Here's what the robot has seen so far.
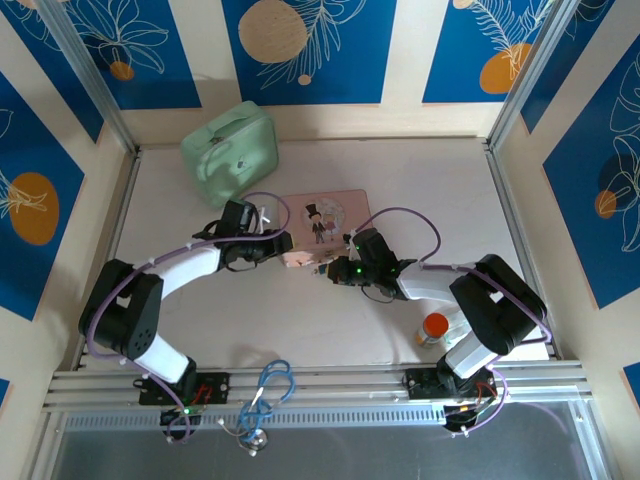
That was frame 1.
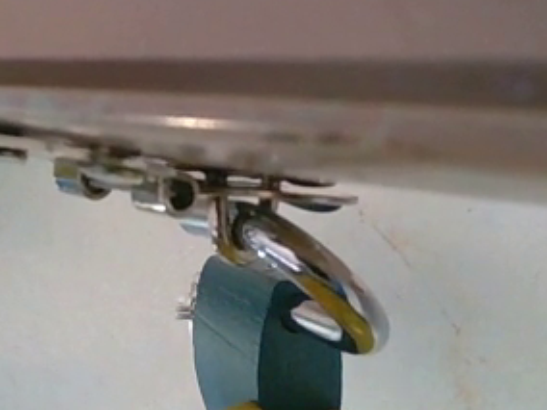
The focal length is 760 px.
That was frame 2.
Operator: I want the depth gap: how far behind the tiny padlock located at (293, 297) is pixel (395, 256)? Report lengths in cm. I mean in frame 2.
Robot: 3.0
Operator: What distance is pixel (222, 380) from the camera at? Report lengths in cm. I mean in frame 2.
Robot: 9.6
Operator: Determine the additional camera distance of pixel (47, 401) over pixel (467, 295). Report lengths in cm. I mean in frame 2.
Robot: 7.3
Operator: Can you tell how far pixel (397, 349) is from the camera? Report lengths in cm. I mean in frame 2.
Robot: 12.3
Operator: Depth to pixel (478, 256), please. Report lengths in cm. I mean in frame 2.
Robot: 11.4
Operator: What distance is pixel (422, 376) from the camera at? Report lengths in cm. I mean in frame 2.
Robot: 12.0
